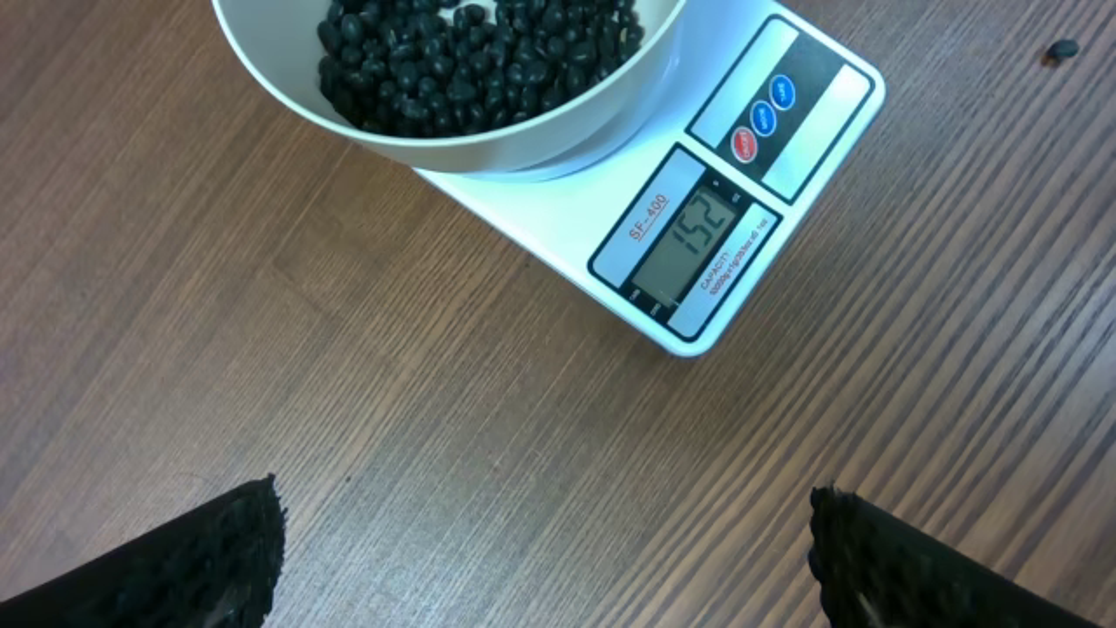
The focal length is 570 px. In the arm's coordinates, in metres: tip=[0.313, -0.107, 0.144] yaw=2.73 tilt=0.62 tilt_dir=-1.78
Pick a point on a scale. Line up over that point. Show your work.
Scale: at (660, 211)
Going straight down, the gripper lands at: (609, 446)
Gap right in the image ≈ 0.023 m
Gap up in the image ≈ 0.099 m
Image right, in the arm's axes = (cos(yaw), sin(yaw)) = (cos(2.73), sin(2.73)) = (-0.916, 0.400)
Image up, in the arm's axes = (-sin(yaw), cos(yaw)) = (-0.400, -0.916)
Move = gap right · image right + gap up · image up = 0.023 · (-0.916, 0.400) + 0.099 · (-0.400, -0.916) = (-0.061, -0.081) m
New position = tip + move = (0.313, -0.107) + (-0.061, -0.081) = (0.252, -0.188) m
Length of the move = √((-0.061)² + (-0.081)²) = 0.101 m
Lined up before the move (within 0.02 m)? 0.101 ≥ 0.02, so no
